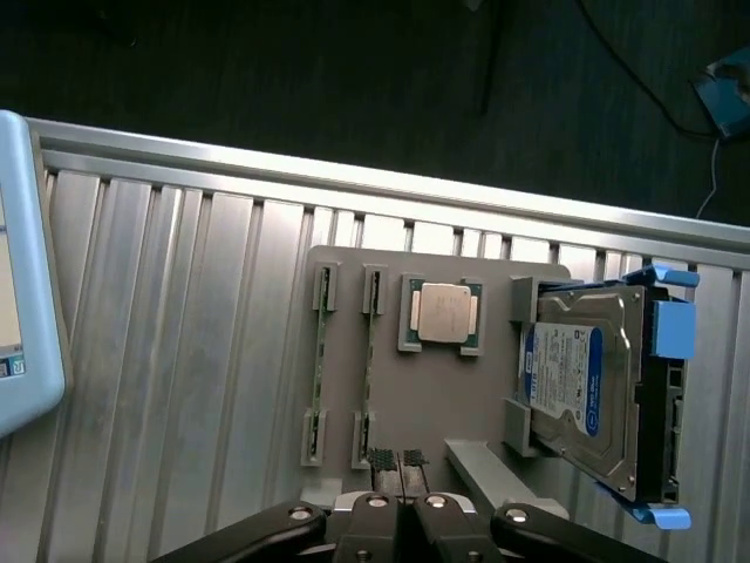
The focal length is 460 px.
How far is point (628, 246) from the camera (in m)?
0.379
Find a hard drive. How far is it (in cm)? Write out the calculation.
Pixel: (602, 398)
Endpoints: (597, 480), (604, 287)
Size in pixels = √((604 - 597)² + (480 - 287)²) = 193 px
Physical size ≈ 10.1 cm
Depth = focal length · physical size / size in pixels = 460 · 10.1 / 193 = 24.1 cm
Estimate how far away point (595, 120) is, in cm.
129.2
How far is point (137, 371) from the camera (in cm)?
34.8
